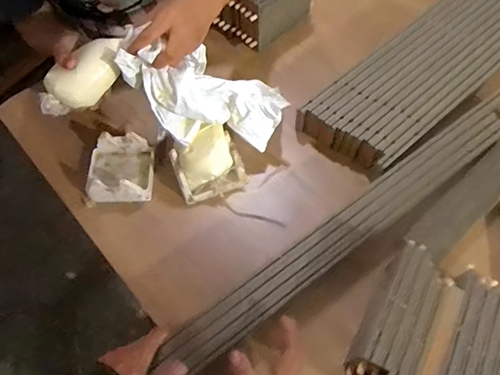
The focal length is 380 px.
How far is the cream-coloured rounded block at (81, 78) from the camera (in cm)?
56.5
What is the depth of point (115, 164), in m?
0.63
